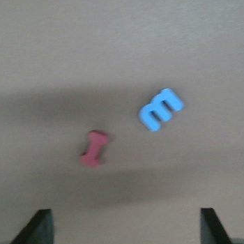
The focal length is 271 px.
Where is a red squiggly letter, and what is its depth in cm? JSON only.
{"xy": [93, 148], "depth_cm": 24.2}
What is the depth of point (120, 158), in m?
0.253
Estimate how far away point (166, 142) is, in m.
0.253
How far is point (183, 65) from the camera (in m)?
0.239
